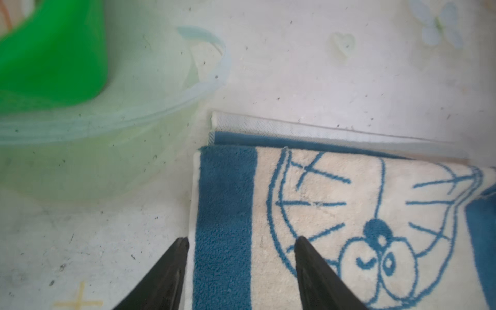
Seen from the camera, does reaching the heart from its left put the hand between the butterfly and the heart? no
Suppose the frame gets spun around a half turn. Would the heart then be to the left or right of the butterfly? right
